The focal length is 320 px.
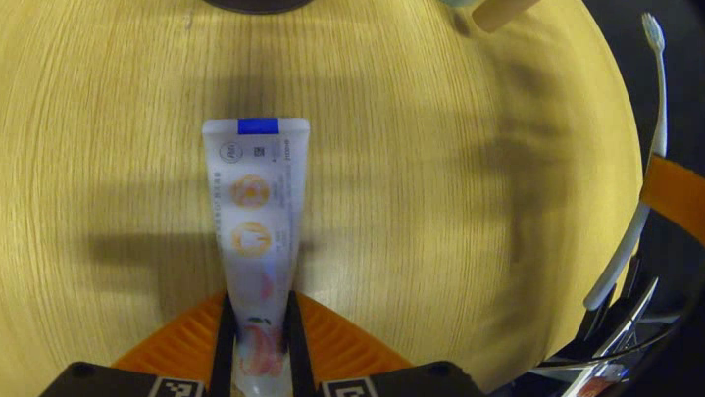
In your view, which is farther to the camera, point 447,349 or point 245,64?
point 447,349

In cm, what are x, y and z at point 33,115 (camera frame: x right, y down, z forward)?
(-18.5, -5.2, 10.7)

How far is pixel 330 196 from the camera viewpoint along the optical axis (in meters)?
0.178

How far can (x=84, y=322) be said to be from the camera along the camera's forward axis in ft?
0.401

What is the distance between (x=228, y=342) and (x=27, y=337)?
16.6cm

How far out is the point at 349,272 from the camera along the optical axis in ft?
0.597

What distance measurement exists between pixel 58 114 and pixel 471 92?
28.8cm

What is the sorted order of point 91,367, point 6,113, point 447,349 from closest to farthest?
point 91,367
point 6,113
point 447,349

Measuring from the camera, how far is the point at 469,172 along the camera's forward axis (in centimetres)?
21.8

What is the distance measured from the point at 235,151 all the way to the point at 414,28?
19.0 centimetres

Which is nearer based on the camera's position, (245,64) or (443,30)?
(245,64)

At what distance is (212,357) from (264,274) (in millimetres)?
42

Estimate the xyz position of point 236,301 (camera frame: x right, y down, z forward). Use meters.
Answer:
(-0.045, 0.051, 0.120)

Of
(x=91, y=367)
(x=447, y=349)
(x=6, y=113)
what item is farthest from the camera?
(x=447, y=349)

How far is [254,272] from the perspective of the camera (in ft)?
0.380

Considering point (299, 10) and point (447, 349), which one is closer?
point (299, 10)

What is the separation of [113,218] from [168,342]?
0.089 meters

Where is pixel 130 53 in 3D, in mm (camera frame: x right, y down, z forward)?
(-125, -97, 131)

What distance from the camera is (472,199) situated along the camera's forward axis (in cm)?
21.8

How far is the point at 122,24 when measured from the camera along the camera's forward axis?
0.416 feet

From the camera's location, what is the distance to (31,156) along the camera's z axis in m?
0.108

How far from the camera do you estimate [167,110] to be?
5.59 inches

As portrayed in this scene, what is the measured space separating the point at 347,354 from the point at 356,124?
0.459 feet
